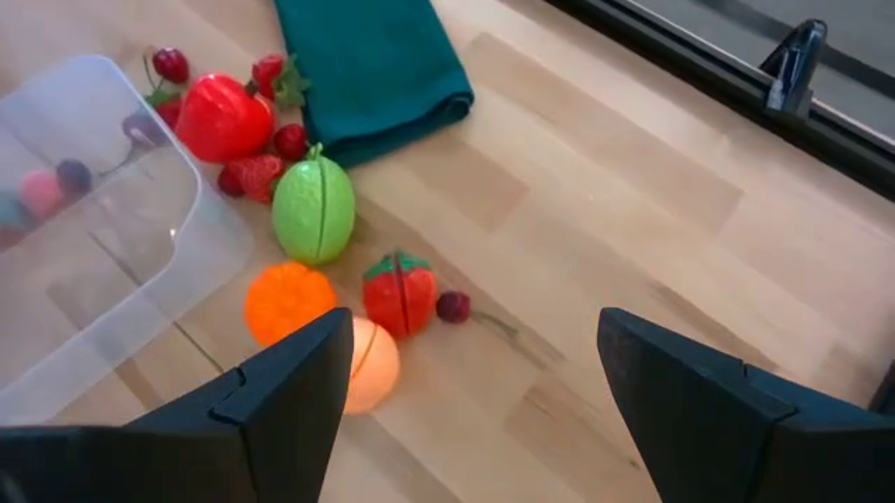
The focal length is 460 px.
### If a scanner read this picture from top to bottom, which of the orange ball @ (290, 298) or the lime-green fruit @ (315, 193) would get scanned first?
the lime-green fruit

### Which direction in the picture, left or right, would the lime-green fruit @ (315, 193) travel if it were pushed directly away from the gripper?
left

